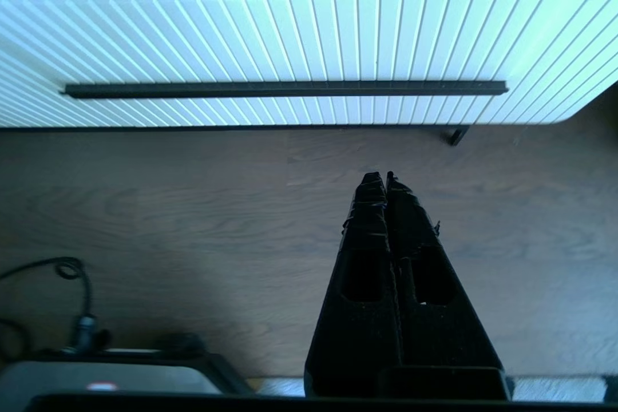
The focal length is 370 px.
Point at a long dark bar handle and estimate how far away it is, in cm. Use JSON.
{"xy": [285, 90], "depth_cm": 48.9}
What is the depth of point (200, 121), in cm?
63.1
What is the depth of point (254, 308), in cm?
70.2
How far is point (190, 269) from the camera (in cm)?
72.1
